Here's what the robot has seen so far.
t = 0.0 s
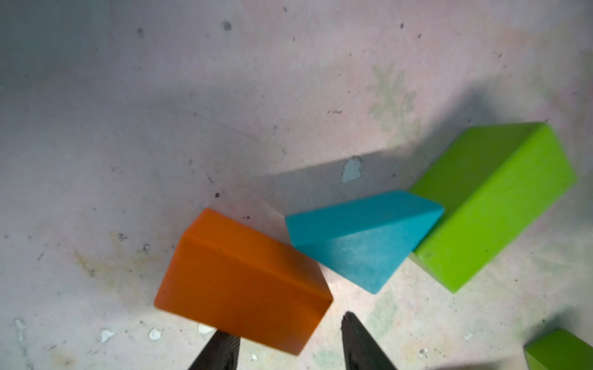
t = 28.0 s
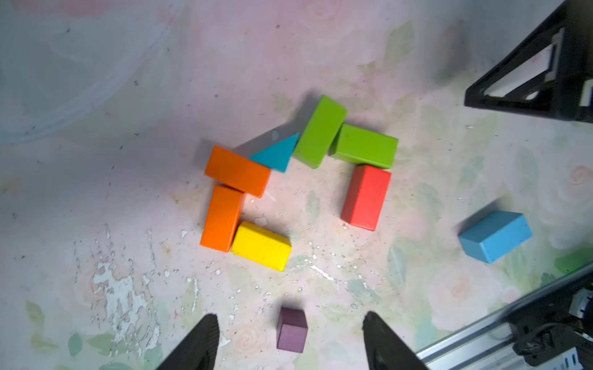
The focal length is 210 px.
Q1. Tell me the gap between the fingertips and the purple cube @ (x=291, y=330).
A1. 14.8 centimetres.

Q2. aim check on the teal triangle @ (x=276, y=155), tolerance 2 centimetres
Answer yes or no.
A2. No.

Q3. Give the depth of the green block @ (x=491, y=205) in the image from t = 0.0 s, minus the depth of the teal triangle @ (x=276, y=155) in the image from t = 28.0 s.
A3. -12.8 centimetres.

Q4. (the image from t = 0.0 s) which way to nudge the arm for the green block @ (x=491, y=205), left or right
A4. Right.

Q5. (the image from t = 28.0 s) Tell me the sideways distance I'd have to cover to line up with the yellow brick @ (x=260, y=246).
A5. 3.2 centimetres to the left.

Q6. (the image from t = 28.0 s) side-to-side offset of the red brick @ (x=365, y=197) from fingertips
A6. 7.5 centimetres to the right.

